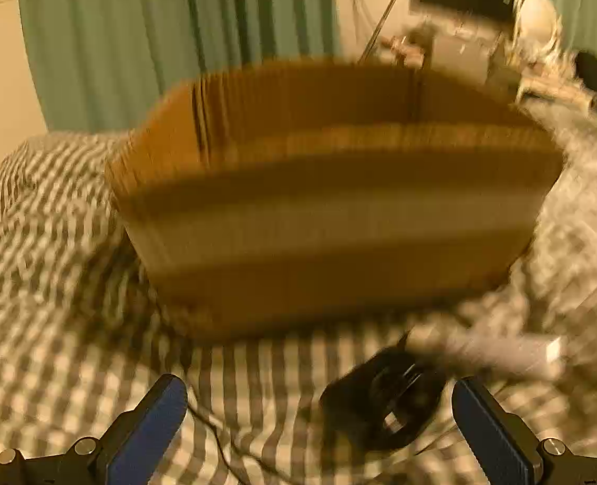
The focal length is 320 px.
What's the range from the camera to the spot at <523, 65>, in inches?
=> 61.8
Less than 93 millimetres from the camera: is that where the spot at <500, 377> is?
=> nope
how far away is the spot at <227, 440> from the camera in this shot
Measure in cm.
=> 18.0
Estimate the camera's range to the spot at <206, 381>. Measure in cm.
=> 20.9
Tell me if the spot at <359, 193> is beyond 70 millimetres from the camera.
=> yep
